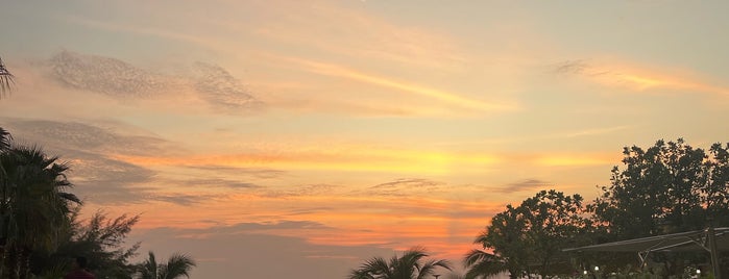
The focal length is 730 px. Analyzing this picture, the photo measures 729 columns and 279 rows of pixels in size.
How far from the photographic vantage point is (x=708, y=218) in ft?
141

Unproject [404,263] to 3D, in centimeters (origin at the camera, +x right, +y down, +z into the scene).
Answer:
(115, 363, 2116)

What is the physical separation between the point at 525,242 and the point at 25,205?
107 ft

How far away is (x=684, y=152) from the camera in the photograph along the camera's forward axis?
145ft

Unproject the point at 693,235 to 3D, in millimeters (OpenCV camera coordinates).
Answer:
(7165, 2104, 15844)

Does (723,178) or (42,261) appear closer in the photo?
(42,261)

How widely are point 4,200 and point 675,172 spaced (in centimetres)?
3935

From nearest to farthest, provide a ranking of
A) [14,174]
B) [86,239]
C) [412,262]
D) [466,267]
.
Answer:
[14,174], [412,262], [86,239], [466,267]

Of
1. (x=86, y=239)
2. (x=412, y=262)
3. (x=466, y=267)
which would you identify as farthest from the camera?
(x=466, y=267)

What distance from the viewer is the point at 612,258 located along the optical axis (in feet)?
139

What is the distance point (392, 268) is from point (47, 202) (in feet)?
31.8

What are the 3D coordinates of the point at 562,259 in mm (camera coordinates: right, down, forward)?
(12079, 7343, 44281)

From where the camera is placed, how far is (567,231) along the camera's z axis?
144 ft

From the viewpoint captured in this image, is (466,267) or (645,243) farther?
(466,267)

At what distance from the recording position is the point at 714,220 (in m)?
42.7

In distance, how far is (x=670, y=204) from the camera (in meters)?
44.2

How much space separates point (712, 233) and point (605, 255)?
2882cm

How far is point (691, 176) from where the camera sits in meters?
44.1

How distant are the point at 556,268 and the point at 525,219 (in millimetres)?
4025

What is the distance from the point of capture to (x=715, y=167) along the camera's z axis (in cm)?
4388

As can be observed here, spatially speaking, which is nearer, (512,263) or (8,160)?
(8,160)

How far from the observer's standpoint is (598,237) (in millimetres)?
42000

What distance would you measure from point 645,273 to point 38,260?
19.1 m
